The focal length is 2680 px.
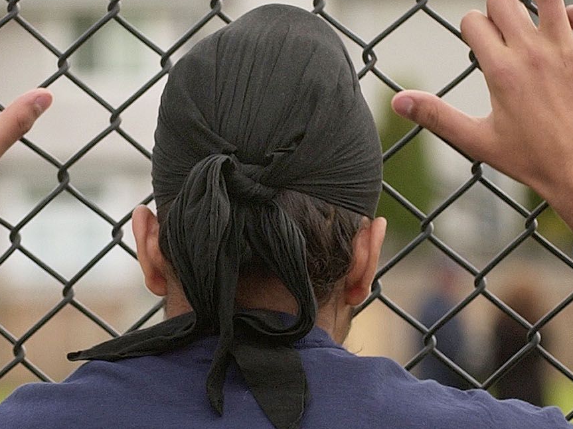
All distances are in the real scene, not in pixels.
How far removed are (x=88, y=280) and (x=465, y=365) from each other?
31320 mm

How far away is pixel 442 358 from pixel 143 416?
4.85ft

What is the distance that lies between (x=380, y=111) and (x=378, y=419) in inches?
2066

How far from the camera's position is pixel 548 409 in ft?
9.47

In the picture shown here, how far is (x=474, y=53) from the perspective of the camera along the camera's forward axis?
10.9 ft

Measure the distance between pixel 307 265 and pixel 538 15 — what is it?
574 millimetres

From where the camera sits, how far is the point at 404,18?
3.94 metres

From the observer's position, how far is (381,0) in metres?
55.9

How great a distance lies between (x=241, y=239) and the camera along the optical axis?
2.75m

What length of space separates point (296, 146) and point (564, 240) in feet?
170

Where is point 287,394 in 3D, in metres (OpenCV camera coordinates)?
(0.00, 0.18, 2.69)

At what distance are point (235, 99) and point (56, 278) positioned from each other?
1.54 m

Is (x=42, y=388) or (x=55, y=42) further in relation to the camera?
(x=55, y=42)

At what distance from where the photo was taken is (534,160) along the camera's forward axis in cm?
323

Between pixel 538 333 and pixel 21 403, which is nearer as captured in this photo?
pixel 21 403

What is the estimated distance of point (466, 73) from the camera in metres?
3.82

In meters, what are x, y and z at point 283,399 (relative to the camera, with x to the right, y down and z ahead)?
(0.00, 0.19, 2.68)

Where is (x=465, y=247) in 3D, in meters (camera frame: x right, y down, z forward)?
(3.88, 0.72, 57.96)

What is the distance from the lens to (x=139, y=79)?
54949mm

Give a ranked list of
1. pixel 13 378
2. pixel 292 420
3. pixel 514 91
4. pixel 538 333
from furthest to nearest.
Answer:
pixel 13 378 → pixel 538 333 → pixel 514 91 → pixel 292 420

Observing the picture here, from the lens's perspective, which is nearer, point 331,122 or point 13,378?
point 331,122

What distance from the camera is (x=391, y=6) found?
55559mm

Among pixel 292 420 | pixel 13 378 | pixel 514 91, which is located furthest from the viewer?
pixel 13 378
